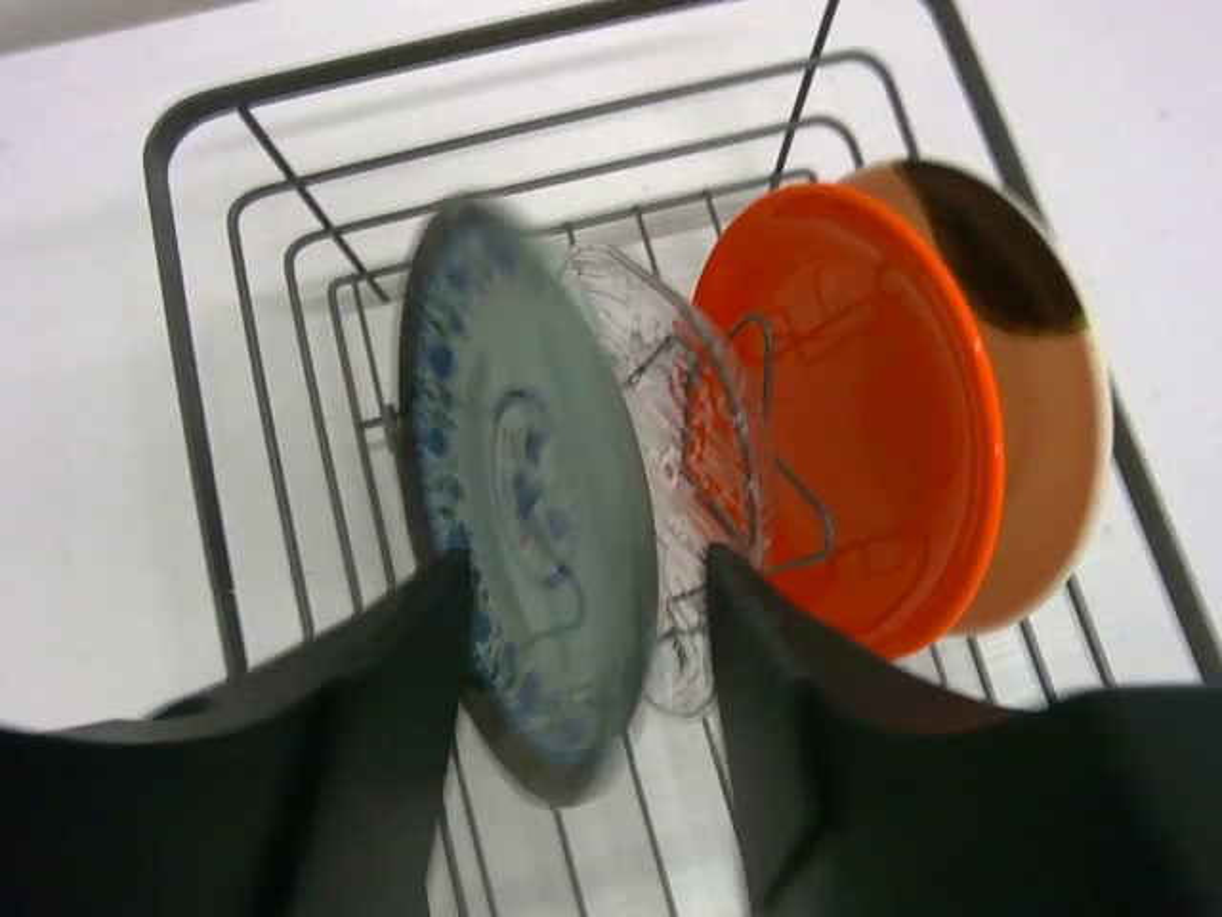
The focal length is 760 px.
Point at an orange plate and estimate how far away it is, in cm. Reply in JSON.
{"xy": [884, 419], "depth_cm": 21.2}
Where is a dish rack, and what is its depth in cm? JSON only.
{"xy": [646, 849], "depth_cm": 29.0}
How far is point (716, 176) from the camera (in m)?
0.343
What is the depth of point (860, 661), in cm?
8.7
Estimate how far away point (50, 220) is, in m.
0.333
